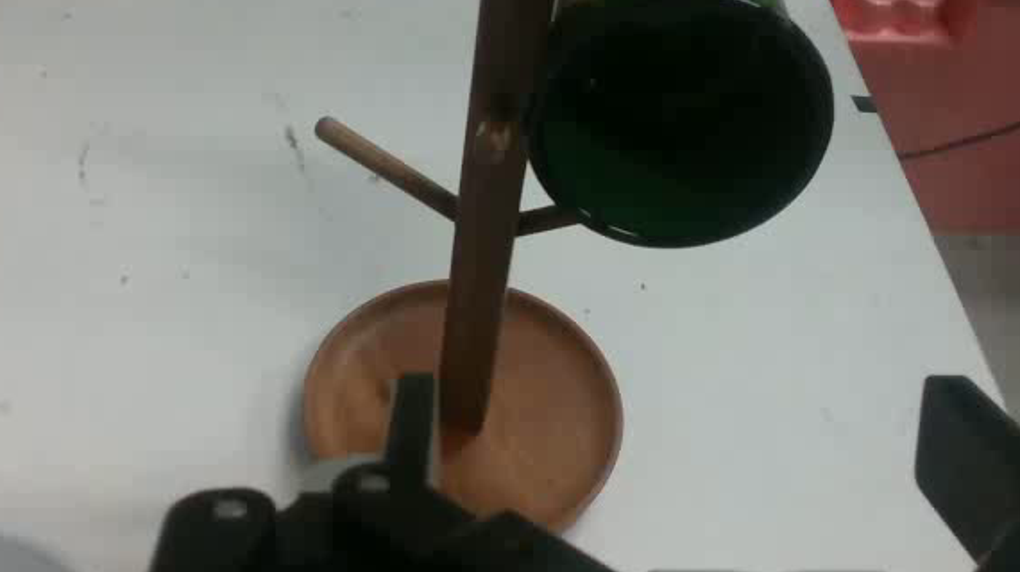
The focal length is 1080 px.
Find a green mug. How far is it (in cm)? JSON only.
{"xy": [679, 126], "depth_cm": 38.5}
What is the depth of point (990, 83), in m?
1.307
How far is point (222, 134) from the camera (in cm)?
65.4
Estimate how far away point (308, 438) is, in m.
0.471
